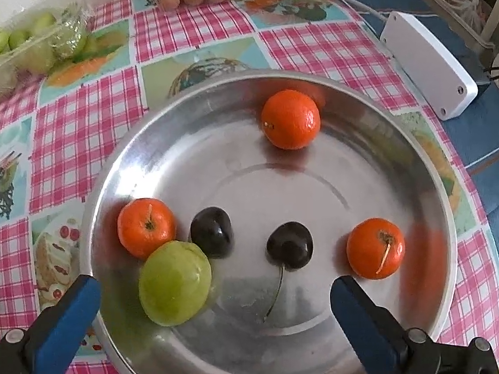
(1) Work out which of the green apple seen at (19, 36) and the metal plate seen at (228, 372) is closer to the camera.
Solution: metal plate
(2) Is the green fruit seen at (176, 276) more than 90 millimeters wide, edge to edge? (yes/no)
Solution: no
